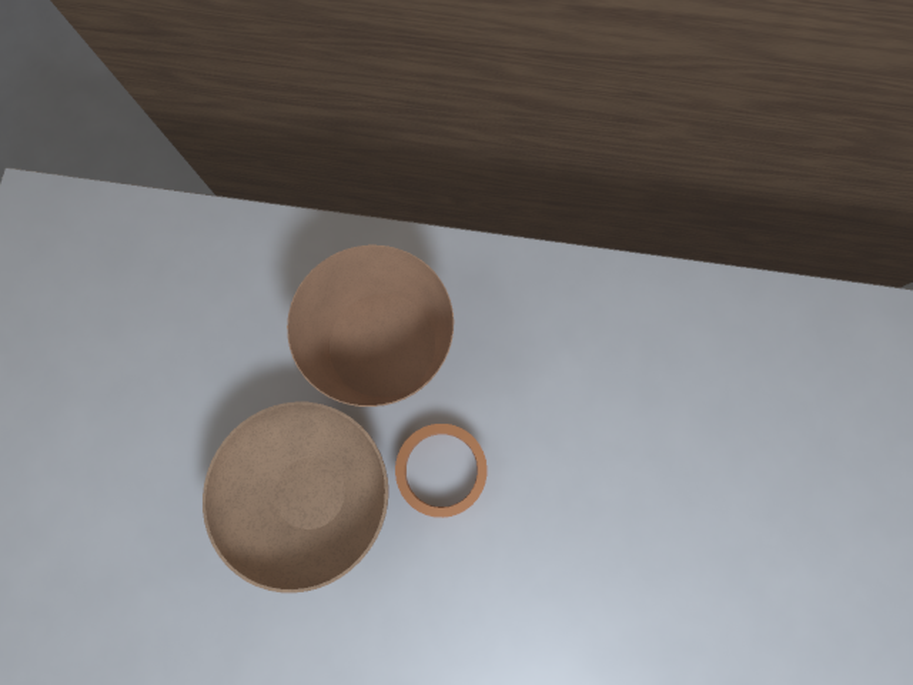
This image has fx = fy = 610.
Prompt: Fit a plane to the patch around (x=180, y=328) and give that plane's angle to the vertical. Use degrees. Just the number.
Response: 90

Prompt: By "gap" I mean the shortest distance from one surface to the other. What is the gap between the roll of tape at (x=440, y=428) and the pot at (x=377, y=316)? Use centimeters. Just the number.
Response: 3.8

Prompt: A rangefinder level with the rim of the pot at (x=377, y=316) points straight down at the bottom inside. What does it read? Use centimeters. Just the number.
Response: 9.3

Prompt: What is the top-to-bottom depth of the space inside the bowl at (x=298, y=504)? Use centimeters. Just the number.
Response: 6.0

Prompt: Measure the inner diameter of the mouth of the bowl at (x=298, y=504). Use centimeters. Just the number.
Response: 17.2

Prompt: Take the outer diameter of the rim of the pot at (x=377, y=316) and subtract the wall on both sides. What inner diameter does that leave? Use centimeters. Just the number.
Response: 15.8

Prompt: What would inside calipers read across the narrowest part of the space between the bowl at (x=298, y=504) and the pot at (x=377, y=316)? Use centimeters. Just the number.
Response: 1.2

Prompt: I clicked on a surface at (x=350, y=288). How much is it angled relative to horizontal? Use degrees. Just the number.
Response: 75

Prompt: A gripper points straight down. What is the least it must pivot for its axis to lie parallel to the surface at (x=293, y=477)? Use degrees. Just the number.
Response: 90

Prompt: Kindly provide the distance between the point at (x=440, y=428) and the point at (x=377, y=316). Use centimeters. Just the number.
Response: 14.7

